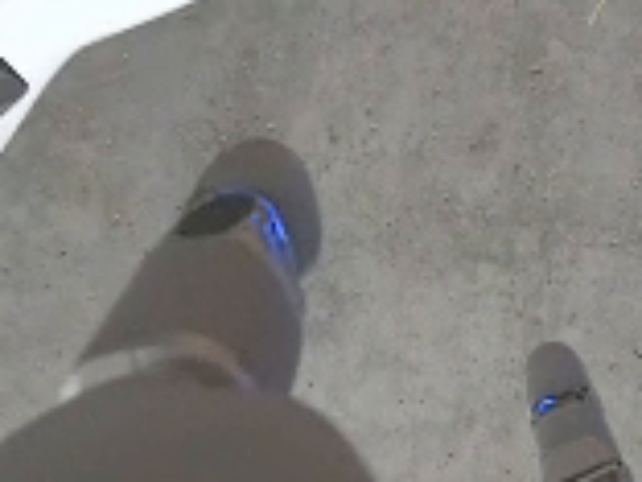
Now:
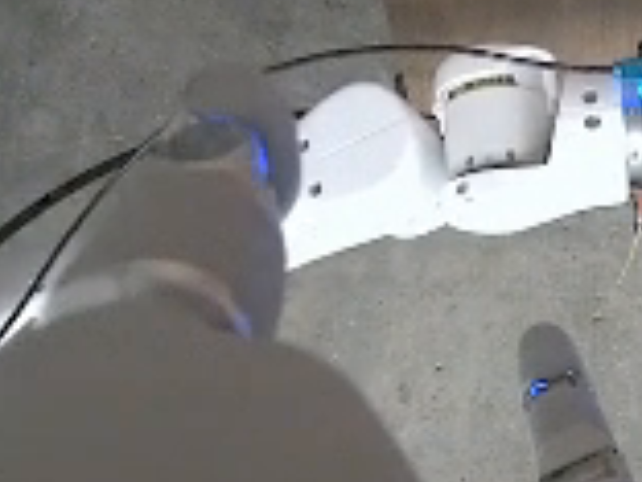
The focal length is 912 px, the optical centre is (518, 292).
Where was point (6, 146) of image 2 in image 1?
out of view
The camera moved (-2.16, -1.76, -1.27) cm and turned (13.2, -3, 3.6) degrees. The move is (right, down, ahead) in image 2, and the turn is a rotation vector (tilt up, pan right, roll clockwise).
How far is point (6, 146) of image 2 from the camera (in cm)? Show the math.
Same point in image 1: out of view, so can't triangulate
Depth ≈ 99.3 cm
